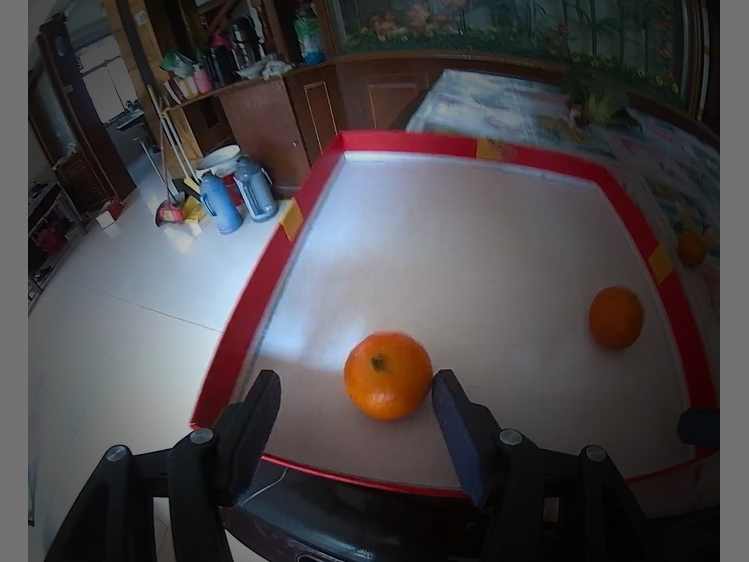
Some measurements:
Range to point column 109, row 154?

2.042m

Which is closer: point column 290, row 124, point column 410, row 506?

point column 410, row 506

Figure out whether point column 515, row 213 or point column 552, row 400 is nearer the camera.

point column 552, row 400

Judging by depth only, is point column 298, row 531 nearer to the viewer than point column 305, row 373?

yes

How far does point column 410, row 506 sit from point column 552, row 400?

0.076m

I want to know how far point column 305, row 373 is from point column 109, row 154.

3.474m

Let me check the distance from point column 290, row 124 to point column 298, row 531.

1.464m

